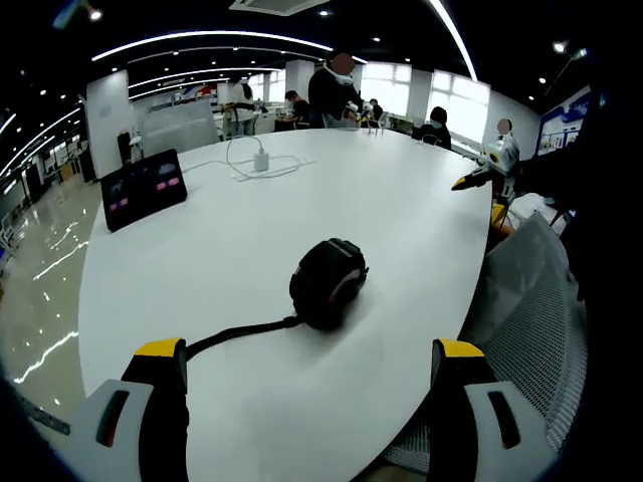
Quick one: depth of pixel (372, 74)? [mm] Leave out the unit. 4666
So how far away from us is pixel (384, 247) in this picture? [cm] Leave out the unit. 35.4
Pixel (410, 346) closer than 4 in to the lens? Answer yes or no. No.
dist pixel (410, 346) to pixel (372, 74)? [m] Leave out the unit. 6.983
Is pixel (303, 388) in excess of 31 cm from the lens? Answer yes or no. No.
